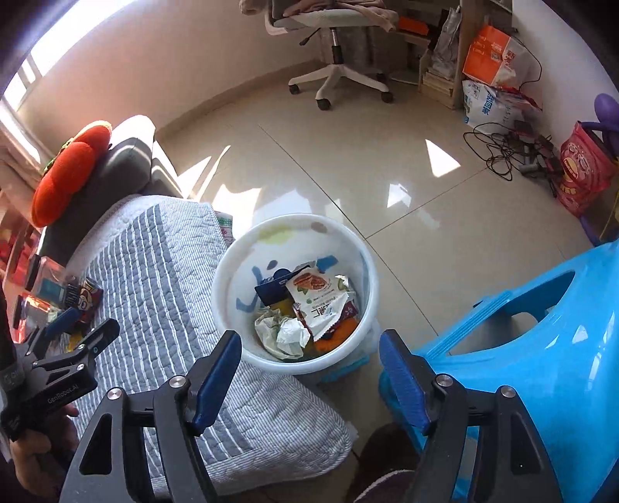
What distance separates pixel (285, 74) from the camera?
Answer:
About 1.182 meters.
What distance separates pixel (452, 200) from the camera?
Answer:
About 0.623 meters.
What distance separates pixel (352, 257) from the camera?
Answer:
About 0.293 meters.
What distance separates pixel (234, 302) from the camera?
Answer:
About 0.298 meters.
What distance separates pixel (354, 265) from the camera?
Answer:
About 0.300 meters.
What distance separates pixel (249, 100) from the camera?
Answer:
About 1.136 meters.
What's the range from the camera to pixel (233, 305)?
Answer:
About 0.294 meters.
